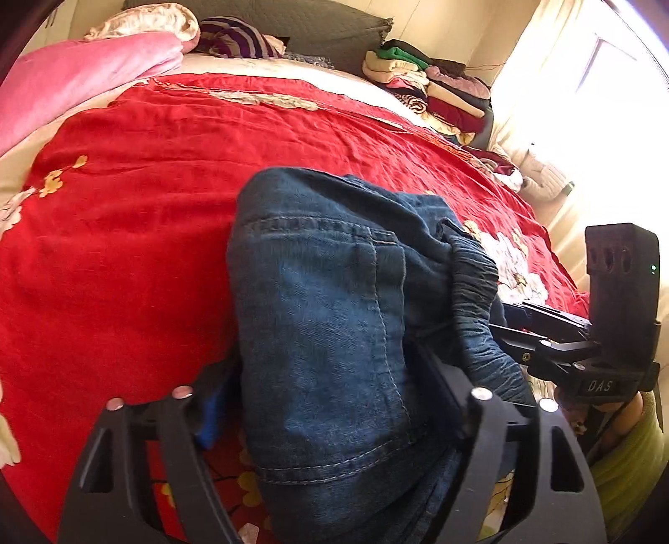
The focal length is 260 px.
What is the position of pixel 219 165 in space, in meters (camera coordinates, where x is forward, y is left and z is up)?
(0.180, 0.091, 0.089)

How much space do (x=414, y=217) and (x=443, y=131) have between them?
182.8 cm

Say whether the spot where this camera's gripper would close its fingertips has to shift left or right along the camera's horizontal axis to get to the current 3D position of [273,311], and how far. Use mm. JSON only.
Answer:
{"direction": "left", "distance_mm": 19}

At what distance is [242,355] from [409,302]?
2.76 inches

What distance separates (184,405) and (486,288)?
0.133m

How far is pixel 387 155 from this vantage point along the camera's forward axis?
324 mm

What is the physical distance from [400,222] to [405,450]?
0.098m

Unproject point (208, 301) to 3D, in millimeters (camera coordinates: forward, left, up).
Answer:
(114, 60, -13)

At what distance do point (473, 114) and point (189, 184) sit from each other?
6.543 feet

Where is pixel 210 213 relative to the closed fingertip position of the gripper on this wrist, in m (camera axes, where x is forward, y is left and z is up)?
(0.018, 0.078, 0.075)

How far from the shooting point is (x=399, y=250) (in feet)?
0.336

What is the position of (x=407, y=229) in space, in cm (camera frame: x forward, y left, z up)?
(11.7, -3.6, 2.2)

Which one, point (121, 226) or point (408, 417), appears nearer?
point (408, 417)

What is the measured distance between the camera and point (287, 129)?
26.1 centimetres

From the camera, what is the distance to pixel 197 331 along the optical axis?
0.340 feet

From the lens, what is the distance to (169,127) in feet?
0.621

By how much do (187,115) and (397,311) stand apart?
0.285 meters

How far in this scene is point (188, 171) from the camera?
0.165 meters

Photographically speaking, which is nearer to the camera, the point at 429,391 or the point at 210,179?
the point at 429,391

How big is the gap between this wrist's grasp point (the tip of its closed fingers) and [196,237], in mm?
97

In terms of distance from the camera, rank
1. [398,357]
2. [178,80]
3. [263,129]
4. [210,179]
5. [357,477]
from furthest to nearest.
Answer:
[178,80], [263,129], [210,179], [398,357], [357,477]

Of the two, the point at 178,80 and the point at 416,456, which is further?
the point at 178,80

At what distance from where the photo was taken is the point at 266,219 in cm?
9.7

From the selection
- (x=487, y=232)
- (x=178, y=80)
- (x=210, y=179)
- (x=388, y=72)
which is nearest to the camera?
(x=210, y=179)

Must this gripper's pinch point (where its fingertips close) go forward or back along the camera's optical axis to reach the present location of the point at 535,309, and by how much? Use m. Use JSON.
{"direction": "forward", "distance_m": 0.030}

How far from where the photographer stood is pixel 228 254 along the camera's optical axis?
10.1cm

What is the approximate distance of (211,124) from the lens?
210 millimetres
